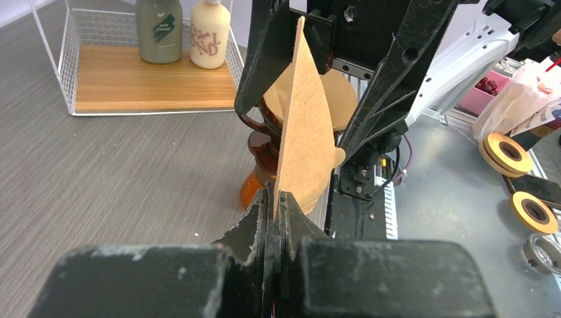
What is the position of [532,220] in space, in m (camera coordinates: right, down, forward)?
(0.532, 0.127, 0.596)

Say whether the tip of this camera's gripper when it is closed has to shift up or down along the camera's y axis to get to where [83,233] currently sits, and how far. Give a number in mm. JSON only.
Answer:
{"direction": "down", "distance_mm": 79}

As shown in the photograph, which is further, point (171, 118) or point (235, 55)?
point (235, 55)

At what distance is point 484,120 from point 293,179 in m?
0.822

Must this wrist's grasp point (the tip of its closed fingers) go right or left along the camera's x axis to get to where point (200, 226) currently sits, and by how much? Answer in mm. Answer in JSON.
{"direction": "left", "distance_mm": 116}

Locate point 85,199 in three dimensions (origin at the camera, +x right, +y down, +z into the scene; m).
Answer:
(-0.278, 0.057, 0.402)

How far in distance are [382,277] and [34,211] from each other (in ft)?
1.592

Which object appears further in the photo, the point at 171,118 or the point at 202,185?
the point at 171,118

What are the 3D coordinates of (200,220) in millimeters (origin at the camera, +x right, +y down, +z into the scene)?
(-121, 91, 431)

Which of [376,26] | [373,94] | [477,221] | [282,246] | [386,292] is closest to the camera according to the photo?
[386,292]

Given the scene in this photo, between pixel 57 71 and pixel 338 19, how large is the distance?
0.418 metres

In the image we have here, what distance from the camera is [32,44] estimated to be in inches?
21.73

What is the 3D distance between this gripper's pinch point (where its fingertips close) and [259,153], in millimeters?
214

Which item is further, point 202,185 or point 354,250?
point 202,185

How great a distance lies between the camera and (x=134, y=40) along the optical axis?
23.71 inches

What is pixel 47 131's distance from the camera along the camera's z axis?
45.0 cm

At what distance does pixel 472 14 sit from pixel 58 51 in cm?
86.7

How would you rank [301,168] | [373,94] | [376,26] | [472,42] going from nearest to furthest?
[301,168] → [373,94] → [376,26] → [472,42]

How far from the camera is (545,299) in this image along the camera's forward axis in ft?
1.682

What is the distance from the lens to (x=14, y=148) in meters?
0.418

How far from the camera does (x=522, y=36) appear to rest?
16.38 inches

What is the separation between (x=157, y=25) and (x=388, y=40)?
0.475 meters

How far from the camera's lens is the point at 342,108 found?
0.318 metres

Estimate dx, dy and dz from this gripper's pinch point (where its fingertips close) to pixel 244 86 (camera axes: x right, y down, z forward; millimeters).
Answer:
(-24, -74, 68)

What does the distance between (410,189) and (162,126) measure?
50.4 cm

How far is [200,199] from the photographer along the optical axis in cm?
45.1

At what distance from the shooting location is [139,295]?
30mm
